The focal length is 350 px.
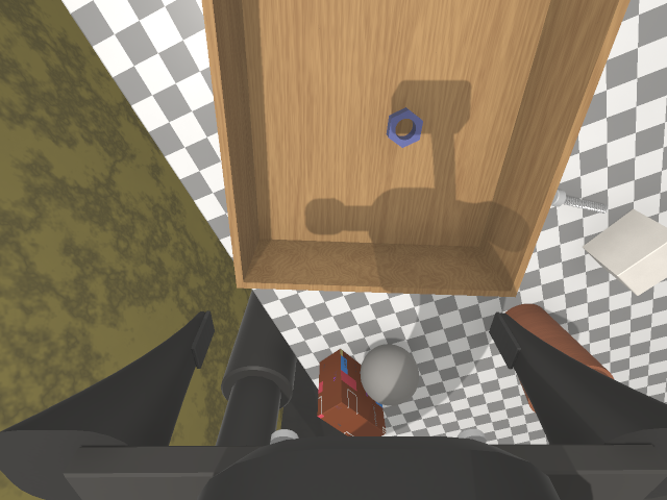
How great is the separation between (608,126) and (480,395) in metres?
0.351

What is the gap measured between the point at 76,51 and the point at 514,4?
0.827 m

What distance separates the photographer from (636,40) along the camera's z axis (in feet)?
0.867

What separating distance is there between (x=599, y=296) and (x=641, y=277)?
0.275ft

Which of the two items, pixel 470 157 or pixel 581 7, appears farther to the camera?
pixel 470 157

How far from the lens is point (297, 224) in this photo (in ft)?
1.113

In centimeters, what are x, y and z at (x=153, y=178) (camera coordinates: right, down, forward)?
(-41.5, -16.5, 81.0)

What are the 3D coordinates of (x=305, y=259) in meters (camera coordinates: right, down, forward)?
(-0.025, 0.009, 0.317)

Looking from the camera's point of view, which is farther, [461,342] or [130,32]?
[461,342]

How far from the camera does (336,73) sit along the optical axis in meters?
0.273

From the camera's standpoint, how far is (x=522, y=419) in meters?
0.501

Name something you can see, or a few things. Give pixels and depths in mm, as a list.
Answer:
- nut [412, 134]: 287 mm
- ball [389, 374]: 372 mm
- box [347, 398]: 376 mm
- bin [375, 192]: 323 mm
- block [633, 251]: 312 mm
- bolt [577, 202]: 320 mm

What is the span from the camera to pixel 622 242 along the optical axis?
1.064 feet

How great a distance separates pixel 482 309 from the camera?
398 millimetres

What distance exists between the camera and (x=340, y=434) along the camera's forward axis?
1.807 meters

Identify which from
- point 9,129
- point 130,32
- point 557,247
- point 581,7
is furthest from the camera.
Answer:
point 9,129

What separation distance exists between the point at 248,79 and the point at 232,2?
2.15 inches

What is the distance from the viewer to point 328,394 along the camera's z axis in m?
0.387
